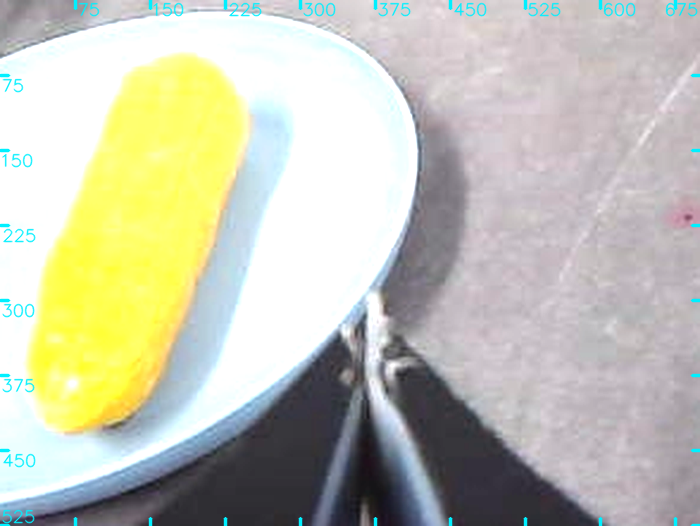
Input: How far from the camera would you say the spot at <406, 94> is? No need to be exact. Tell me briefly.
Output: 35 centimetres or so.
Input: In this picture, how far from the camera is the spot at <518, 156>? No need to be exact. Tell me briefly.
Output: Close to 32 centimetres.
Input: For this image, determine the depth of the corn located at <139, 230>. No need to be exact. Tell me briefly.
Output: It's 27 centimetres away.
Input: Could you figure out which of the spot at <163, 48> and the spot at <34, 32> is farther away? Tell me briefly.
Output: The spot at <34, 32> is further.
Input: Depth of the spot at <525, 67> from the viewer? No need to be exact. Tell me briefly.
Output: Depth: 35 centimetres.
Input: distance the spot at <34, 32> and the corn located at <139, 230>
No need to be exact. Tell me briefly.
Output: Approximately 20 centimetres.
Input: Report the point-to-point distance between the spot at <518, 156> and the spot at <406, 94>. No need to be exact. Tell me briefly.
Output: I get 5 centimetres.
